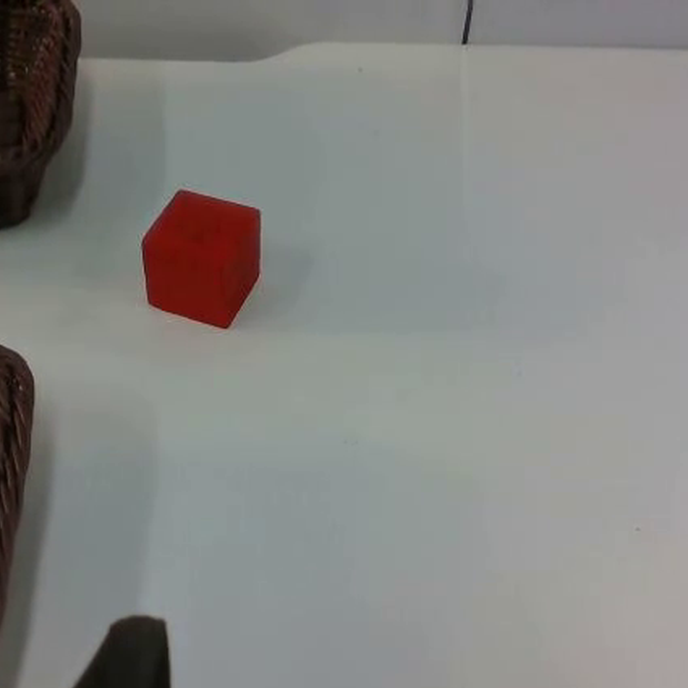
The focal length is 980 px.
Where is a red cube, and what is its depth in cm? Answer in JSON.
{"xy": [201, 250], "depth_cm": 51.2}
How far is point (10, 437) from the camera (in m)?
0.42
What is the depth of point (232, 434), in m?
0.49
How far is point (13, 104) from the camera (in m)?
0.66
